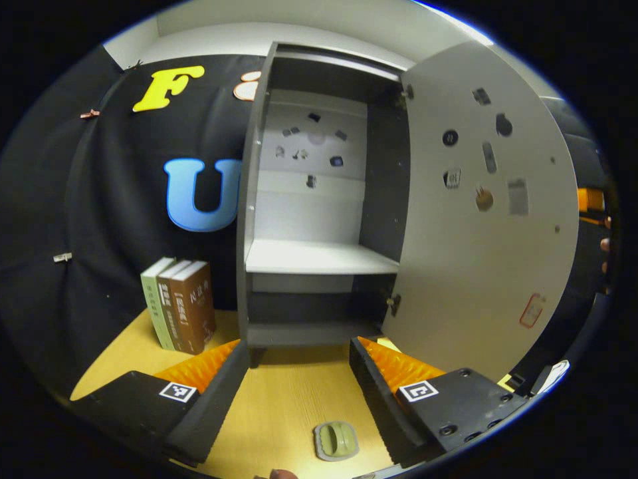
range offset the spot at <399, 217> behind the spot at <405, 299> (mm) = 96
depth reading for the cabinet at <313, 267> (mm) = 412
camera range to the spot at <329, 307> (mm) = 589
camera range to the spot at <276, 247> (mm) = 566
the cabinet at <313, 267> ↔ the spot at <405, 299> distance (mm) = 222
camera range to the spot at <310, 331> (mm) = 459
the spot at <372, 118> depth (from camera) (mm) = 641
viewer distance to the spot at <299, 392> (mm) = 370
